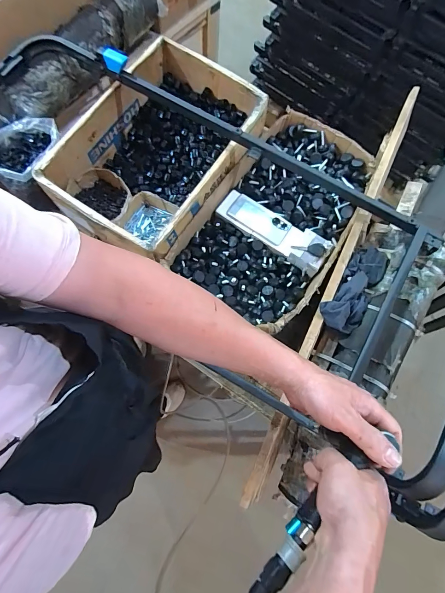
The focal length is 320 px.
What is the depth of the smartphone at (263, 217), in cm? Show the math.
Edge pixels: (233, 202), (285, 236)
Real span across the view ≈ 16.5 cm
Apparent span = √((285 - 233)² + (236 - 202)²) = 62 px
Distance from the camera = focal length · real span / apparent span = 320 · 16.5 / 62 = 85.2 cm
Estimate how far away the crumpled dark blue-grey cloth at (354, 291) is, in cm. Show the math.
Edge pixels: (381, 252), (329, 329)
Real span across the view ≈ 20.5 cm
Apparent span = √((381 - 329)² + (329 - 252)²) = 93 px
Distance from the camera = focal length · real span / apparent span = 320 · 20.5 / 93 = 70.5 cm
